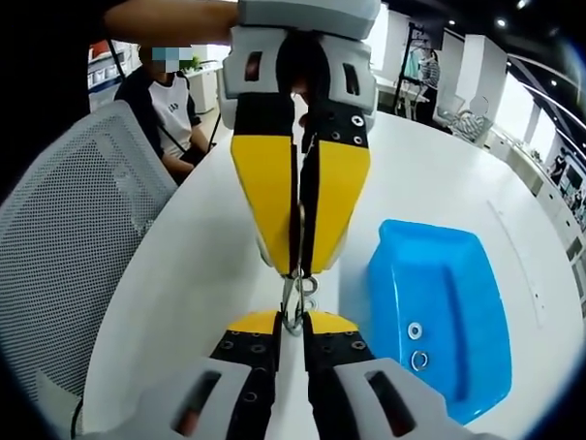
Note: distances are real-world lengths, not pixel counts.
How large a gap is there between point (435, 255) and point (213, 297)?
0.213 metres

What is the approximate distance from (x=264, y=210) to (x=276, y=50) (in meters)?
0.082

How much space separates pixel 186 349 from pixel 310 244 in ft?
0.452

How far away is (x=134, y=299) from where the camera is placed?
0.455 feet

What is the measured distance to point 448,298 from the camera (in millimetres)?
153

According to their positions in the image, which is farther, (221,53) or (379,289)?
(221,53)

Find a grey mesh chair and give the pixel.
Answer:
(61, 235)

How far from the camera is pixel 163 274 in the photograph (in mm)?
163

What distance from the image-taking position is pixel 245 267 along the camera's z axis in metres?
0.178

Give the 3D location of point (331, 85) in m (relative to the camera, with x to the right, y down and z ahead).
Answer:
(0.017, -0.060, 0.076)

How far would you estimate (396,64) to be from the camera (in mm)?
2627

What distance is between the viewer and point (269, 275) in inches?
6.85

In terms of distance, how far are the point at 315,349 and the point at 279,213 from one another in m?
0.055

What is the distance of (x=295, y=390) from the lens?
107 mm

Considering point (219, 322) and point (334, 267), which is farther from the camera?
point (334, 267)

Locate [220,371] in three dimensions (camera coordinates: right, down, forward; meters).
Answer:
(-0.023, 0.048, 0.049)

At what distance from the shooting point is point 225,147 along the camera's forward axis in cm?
33.7

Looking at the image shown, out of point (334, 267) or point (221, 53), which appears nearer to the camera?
point (334, 267)
